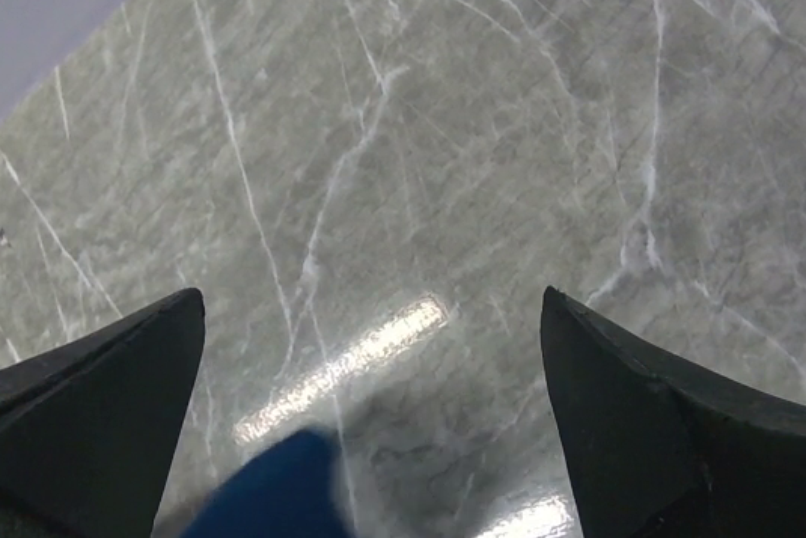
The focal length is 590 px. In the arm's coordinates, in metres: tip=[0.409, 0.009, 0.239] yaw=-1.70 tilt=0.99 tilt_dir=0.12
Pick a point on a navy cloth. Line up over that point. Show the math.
Navy cloth: pixel (268, 537)
Going straight down, the gripper lands at: (514, 287)
Error right in the image ~ -0.169 m
Error up in the image ~ -0.174 m
Image right, in the arm's axes = (cos(yaw), sin(yaw)) = (cos(-1.70), sin(-1.70)) = (-0.129, -0.992)
Image up, in the arm's axes = (-sin(yaw), cos(yaw)) = (0.992, -0.129)
Move = error right * image right + error up * image up = -0.169 * (-0.129, -0.992) + (-0.174) * (0.992, -0.129) = (-0.151, 0.190) m
New position = tip + move = (0.409, 0.009) + (-0.151, 0.190) = (0.258, 0.199) m
Length of the move = sqrt((-0.151)**2 + 0.190**2) = 0.243 m
Already lined up (within 0.02 m)? 0.243 >= 0.02, so no
